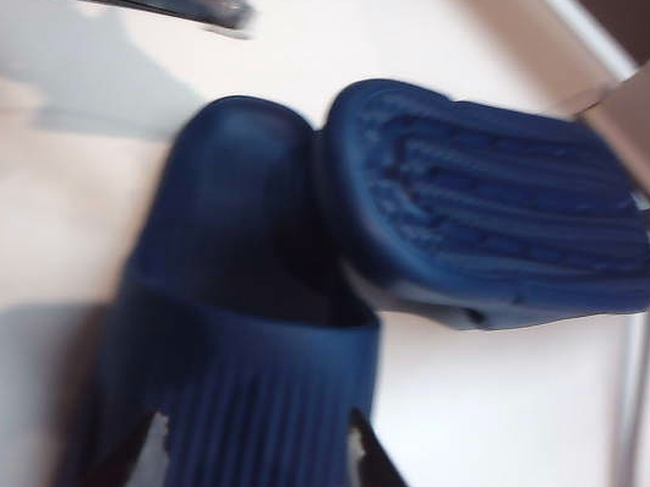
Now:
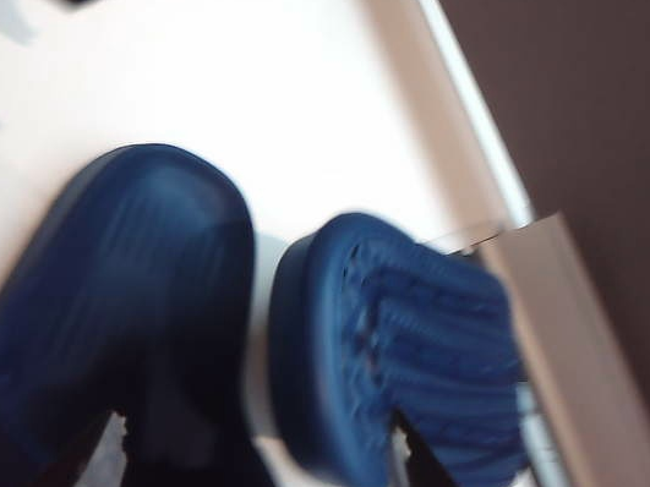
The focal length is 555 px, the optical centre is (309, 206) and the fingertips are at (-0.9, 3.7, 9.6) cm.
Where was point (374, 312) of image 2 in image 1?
[401, 148]
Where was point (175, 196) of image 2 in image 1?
[251, 135]
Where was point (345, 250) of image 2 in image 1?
[358, 103]
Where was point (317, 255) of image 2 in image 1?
[336, 117]
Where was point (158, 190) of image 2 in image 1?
[235, 133]
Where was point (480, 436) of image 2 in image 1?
[585, 261]
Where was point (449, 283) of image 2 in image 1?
[507, 129]
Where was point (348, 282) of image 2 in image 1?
[365, 127]
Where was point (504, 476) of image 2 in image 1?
[633, 292]
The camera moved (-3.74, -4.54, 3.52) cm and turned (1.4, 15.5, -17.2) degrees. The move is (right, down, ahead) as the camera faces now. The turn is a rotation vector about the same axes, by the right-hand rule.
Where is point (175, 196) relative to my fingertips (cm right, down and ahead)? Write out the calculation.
Match in image 1: (251, 135)
Lens distortion: small
With the camera's turn undone = (251, 135) rotated by (-1.4, -15.5, 17.2) degrees = (117, 107)
Disparity in y = 107 - 196 = -89 px
Pixels from centre = 107 - 206 = -99 px
Depth = (focal length · move down - pixels from centre · move ahead) / disparity = (555 · (-4.54) - (-99) · 3.52) / (-89) = (-2519.7 - (-348.48)) / (-89) = -2171.22 / (-89) = 24.4 cm
Right of the camera = (x - centre x) · depth / focal length = (175 - 309) · 24.4 / 555 = -5.9 cm
Down from the camera = (y - centre y) · depth / focal length = (196 - 206) · 24.4 / 555 = -0.4 cm
Offset = (right, down, depth) - fingertips = (-5.9, -0.4, 24.4) - (-0.9, 3.7, 9.6) = (-5.0, -4.1, 14.8) cm
Between the fingers? no
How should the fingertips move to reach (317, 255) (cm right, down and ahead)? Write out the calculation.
Match in image 1: (336, 117)
Lens distortion: small
With the camera's turn undone = (336, 117) rotated by (-1.4, -15.5, 17.2) degrees = (210, 119)
Disparity in y = 119 - 255 = -136 px
Pixels from centre = 119 - 206 = -87 px
Depth = (focal length · move down - pixels from centre · move ahead) / disparity = (555 · (-4.54) - (-87) · 3.52) / (-136) = (-2519.7 - (-306.24)) / (-136) = -2213.46 / (-136) = 16.3 cm
Right of the camera = (x - centre x) · depth / focal length = (317 - 309) · 16.3 / 555 = 0.2 cm
Down from the camera = (y - centre y) · depth / focal length = (255 - 206) · 16.3 / 555 = 1.4 cm
Offset = (right, down, depth) - fingertips = (0.2, 1.4, 16.3) - (-0.9, 3.7, 9.6) = (1.1, -2.3, 6.7) cm
Between the fingers? no
